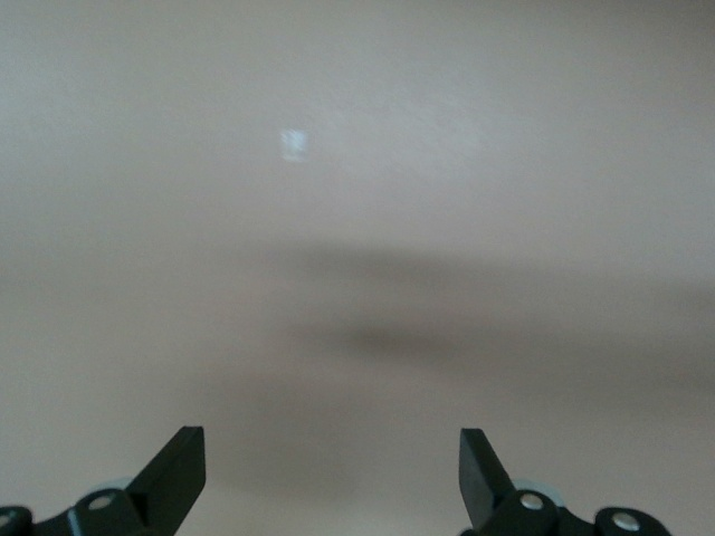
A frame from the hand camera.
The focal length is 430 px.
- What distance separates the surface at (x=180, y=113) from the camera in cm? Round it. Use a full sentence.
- The camera's distance to the surface at (x=180, y=113) comes out to 45 centimeters.
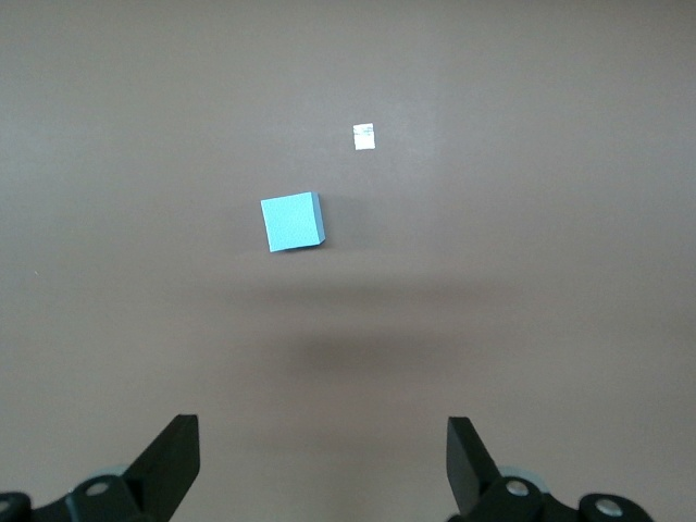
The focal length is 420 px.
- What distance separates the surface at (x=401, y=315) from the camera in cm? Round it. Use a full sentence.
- The camera's distance to the surface at (x=401, y=315) comes out to 55 centimeters.
